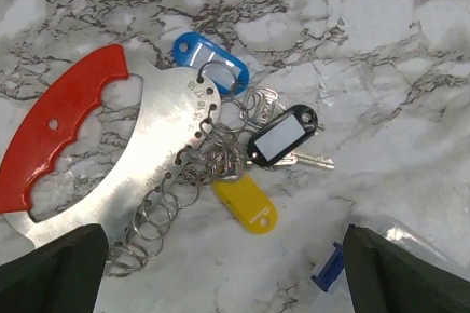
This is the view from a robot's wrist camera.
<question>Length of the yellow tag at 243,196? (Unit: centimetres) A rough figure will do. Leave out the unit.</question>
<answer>4</answer>
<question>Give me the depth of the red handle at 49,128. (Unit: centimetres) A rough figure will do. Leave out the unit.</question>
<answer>24</answer>
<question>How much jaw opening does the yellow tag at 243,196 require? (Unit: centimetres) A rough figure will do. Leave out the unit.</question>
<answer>2</answer>
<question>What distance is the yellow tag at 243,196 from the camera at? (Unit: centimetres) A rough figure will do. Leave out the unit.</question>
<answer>26</answer>
